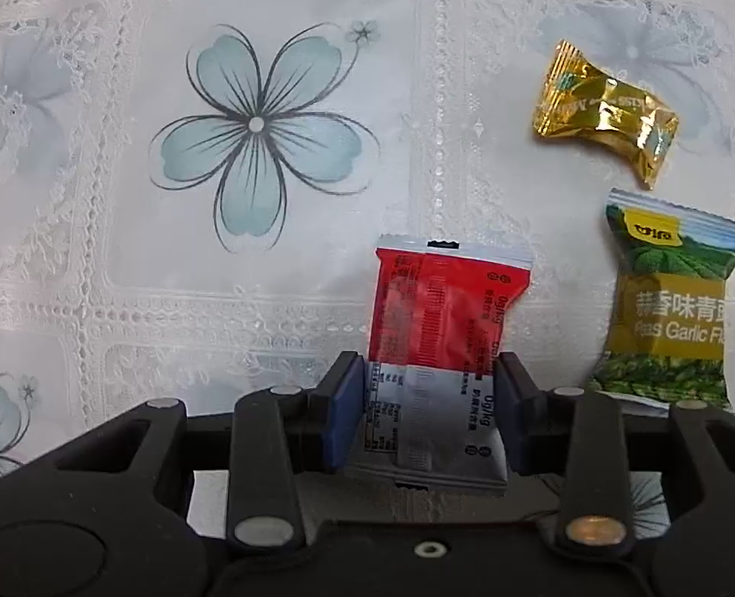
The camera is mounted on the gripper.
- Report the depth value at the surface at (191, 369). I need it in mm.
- 186 millimeters
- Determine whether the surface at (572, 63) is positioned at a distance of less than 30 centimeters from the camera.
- Yes
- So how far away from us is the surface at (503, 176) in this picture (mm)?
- 178 millimeters
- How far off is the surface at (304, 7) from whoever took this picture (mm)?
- 185 millimeters
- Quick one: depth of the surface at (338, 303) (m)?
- 0.182 meters
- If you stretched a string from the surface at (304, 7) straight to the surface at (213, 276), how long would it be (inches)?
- 4.0 inches
